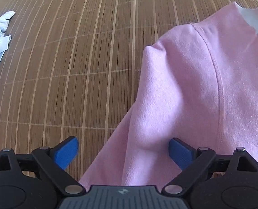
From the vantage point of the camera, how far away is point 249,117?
0.131 m

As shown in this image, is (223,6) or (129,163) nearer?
(129,163)

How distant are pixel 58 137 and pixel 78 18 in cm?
18.5

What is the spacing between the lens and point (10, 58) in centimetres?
26.1

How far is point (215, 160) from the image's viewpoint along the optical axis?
85 mm

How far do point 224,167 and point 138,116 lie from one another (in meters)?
0.084

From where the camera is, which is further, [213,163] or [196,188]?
[213,163]

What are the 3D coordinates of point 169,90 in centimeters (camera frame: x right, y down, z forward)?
(3.8, -1.3, 15.7)

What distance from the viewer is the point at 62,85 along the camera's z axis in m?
0.209

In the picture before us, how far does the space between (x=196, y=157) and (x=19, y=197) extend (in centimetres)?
9.8

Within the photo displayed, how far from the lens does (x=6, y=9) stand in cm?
35.1

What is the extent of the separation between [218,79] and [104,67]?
5.10 inches

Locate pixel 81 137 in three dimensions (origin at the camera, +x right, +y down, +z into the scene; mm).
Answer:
(-53, 37, 184)

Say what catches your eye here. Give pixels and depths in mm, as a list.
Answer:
- pink garment [215, 105]: 142 mm
- bamboo mat [79, 49]: 219 mm

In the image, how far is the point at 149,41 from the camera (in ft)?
0.641

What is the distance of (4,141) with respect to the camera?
21.5 centimetres

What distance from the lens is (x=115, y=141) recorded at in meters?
0.164

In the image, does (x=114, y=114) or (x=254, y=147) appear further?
(x=114, y=114)
